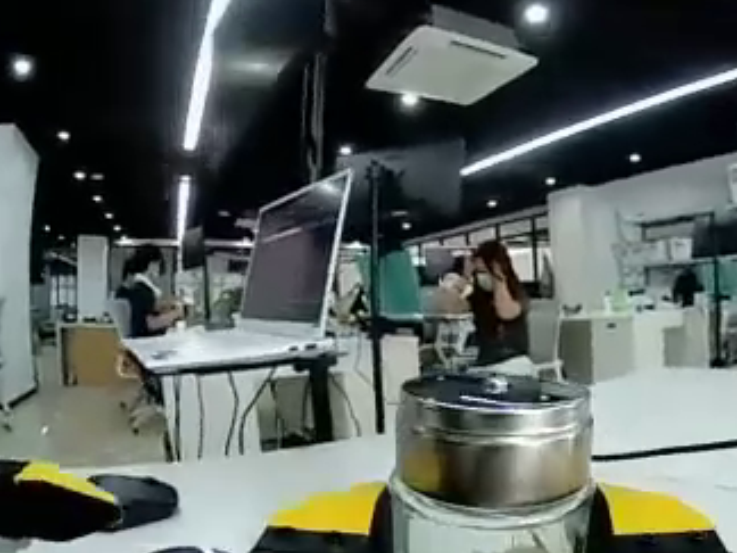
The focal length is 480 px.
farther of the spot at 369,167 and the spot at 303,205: The spot at 369,167.
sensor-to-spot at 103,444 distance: 2.9 metres.
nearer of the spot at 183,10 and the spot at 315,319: The spot at 315,319.
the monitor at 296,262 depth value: 0.8 metres.
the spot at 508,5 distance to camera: 2.8 metres.
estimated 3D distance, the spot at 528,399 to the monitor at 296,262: 0.7 metres.
